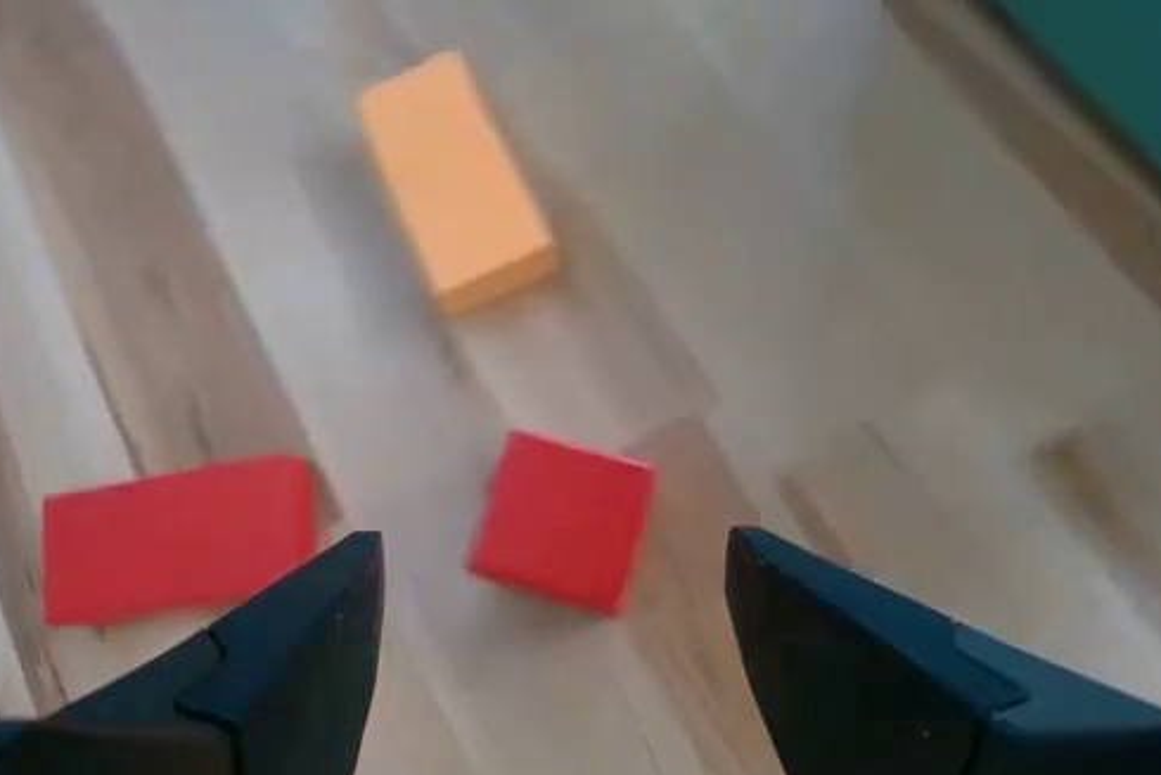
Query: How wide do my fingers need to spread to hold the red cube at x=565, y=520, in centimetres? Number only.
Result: 3.0
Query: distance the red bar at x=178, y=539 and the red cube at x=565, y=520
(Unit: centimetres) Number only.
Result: 8.8
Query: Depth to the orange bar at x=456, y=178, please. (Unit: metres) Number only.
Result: 0.184
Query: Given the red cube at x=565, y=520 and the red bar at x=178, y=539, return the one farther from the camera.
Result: red bar
